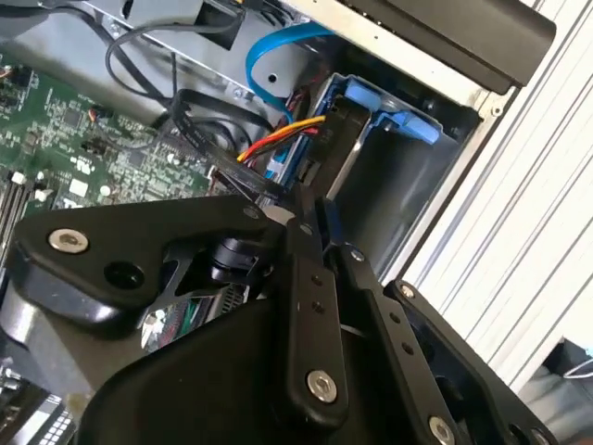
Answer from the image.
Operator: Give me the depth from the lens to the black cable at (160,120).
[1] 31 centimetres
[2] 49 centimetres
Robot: 1
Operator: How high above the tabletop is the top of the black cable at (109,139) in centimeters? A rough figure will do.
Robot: 2 centimetres.
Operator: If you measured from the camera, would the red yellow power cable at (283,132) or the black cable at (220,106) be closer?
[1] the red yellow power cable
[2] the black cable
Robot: 1
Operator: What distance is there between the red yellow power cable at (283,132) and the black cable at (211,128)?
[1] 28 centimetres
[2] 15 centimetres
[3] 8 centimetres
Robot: 2
